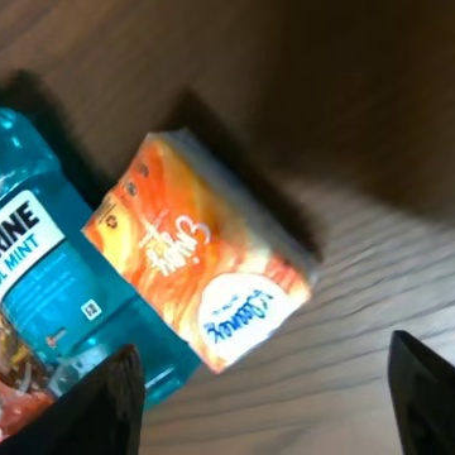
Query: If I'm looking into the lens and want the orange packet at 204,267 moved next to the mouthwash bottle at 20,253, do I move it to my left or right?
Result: Right.
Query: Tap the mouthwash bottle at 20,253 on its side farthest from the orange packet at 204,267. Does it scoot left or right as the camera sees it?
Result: Right.
